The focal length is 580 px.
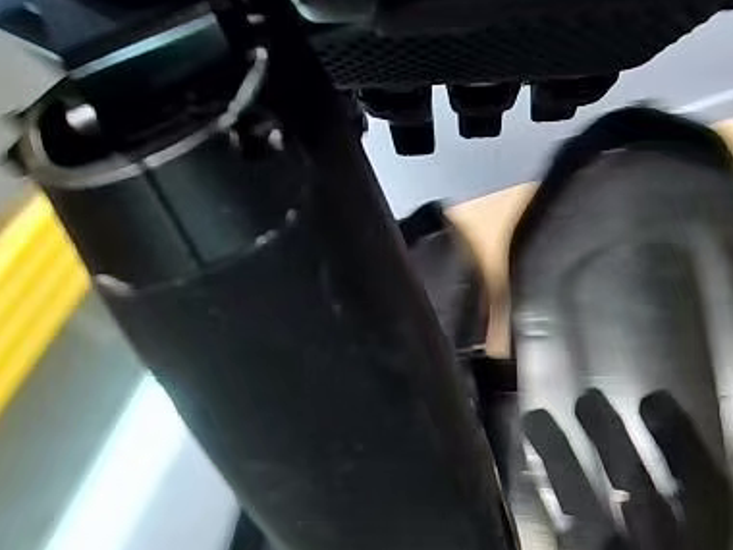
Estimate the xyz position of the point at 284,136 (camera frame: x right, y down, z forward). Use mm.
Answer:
(-8, -13, 58)

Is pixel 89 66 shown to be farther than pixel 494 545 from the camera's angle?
No

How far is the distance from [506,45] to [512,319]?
0.213m

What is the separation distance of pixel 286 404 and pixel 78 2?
0.043 metres

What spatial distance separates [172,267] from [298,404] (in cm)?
2.0

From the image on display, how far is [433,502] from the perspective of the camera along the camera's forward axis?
0.074 metres

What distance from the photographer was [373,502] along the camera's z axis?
0.072 meters

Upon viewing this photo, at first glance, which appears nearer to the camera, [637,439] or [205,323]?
[205,323]

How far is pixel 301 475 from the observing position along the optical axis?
69mm

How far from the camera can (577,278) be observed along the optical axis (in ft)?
0.831

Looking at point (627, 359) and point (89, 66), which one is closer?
point (89, 66)

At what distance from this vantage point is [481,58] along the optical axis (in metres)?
0.068

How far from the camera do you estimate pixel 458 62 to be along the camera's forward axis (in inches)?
2.70

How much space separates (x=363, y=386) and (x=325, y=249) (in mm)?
17

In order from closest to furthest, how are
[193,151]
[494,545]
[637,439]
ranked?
[193,151], [494,545], [637,439]

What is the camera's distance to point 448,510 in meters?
0.076

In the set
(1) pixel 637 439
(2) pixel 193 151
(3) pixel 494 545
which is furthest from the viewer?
(1) pixel 637 439

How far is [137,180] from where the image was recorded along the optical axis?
0.182ft

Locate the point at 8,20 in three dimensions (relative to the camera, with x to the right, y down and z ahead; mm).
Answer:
(-33, -24, 58)

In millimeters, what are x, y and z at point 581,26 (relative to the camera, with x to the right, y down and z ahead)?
(22, -26, 59)

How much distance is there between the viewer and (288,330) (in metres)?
0.062
